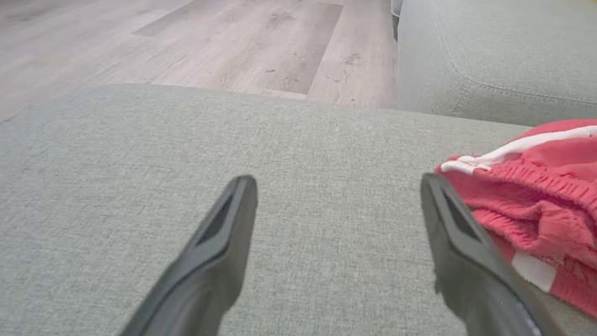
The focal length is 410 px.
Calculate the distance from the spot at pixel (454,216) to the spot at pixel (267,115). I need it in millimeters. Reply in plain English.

From the spot at pixel (454,216) to the spot at pixel (267,115) it is 287mm.

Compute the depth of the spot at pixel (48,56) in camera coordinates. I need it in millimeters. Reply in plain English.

In camera coordinates, the spot at pixel (48,56) has a depth of 1360mm.

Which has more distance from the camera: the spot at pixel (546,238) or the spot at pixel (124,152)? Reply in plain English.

Of the spot at pixel (124,152) and the spot at pixel (546,238), the more remote from the camera is the spot at pixel (124,152).

